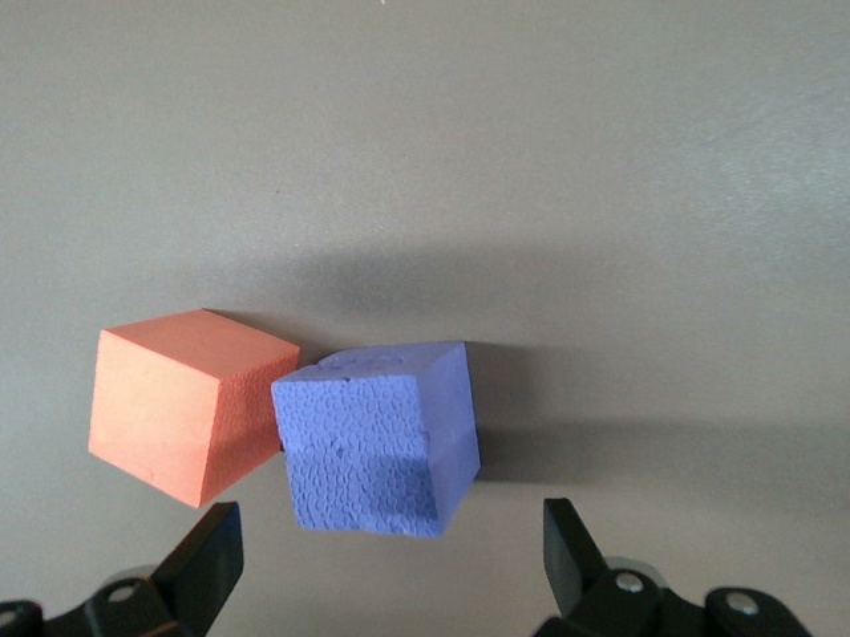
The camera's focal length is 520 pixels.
Sweeping the gripper from the image's left edge toward its right edge, which object does it meet first, the orange cube at x=181, y=408 or the purple block at x=376, y=421?
A. the purple block
B. the orange cube
B
An arm moving in from the image's right side grabs the first object it reaches horizontally. Which is it, the orange cube at x=181, y=408 or the purple block at x=376, y=421?
A. the orange cube
B. the purple block
B
